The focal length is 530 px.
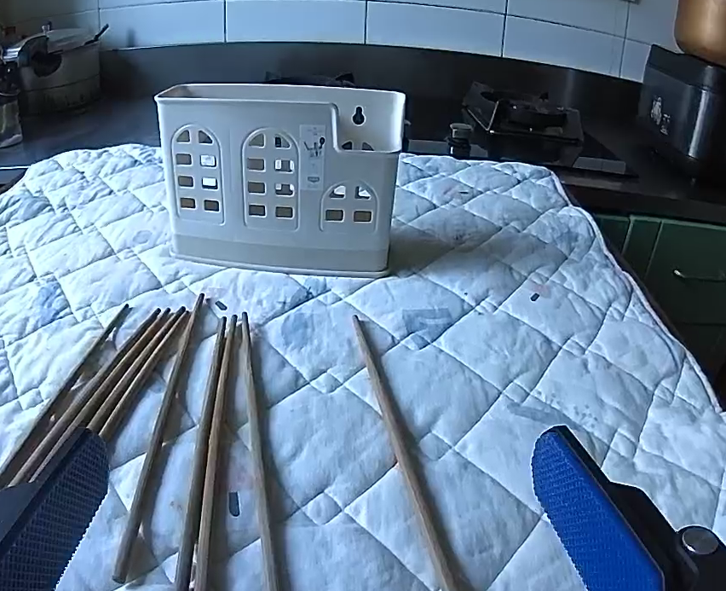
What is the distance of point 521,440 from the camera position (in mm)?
295

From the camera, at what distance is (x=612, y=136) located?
1.056m

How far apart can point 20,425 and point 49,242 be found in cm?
26.4

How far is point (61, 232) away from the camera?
0.477m

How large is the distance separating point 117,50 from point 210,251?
0.964 meters

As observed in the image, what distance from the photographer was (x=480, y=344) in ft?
1.217

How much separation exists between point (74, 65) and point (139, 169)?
565 millimetres

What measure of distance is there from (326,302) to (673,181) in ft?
2.577

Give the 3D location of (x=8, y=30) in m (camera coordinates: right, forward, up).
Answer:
(-0.881, 0.980, 0.676)

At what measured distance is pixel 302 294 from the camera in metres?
0.410

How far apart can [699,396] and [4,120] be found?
111.2 centimetres

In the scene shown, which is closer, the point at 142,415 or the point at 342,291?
the point at 142,415

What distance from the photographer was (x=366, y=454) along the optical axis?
281mm

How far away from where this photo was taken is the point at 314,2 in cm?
107.2

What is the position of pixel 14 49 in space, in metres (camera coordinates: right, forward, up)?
(-0.695, 0.803, 0.502)

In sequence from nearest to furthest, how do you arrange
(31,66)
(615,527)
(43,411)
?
1. (615,527)
2. (43,411)
3. (31,66)

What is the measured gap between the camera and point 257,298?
400mm

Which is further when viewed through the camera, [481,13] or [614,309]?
[481,13]

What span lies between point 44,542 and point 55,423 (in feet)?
0.787

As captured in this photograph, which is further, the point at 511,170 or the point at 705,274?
the point at 705,274

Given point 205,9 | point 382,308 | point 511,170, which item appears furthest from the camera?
point 205,9

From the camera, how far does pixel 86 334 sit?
1.118ft

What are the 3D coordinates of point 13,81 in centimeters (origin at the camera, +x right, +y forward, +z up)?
(-69.6, 82.2, 43.4)
